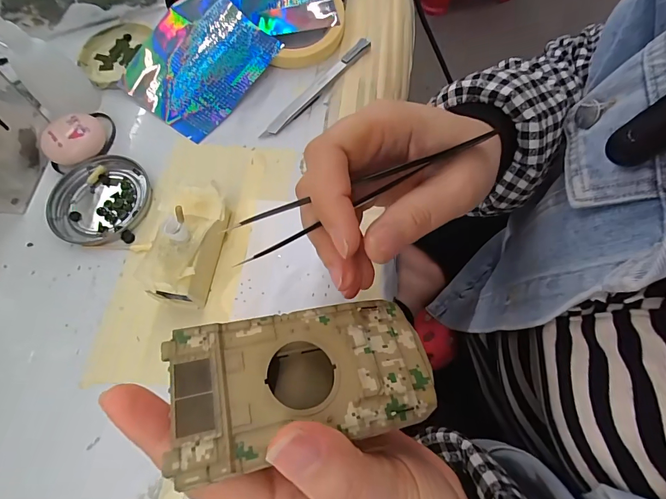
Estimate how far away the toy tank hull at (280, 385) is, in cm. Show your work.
Endpoints: (162, 467), (435, 387)
True size ≈ 11.0 cm
Apparent size = √((435 - 162)² + (467 - 387)²) = 284 px
Focal length ≈ 370 px
Distance from the camera = focal length × true size / apparent size = 370 × 11.0 / 284 = 14.3 cm
